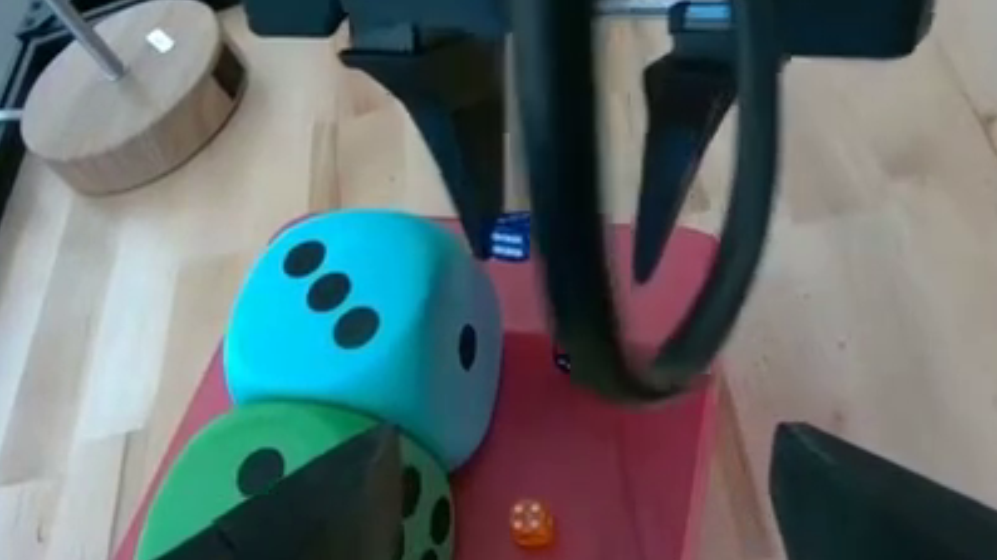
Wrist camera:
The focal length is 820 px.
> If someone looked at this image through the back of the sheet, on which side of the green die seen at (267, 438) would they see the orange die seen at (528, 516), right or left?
left
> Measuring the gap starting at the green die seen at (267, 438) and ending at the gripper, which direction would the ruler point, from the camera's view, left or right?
right
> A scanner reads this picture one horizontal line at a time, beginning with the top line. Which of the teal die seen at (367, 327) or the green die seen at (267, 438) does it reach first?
the teal die
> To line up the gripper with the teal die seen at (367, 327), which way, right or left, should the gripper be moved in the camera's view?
left
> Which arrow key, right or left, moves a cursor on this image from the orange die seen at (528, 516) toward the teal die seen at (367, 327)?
left
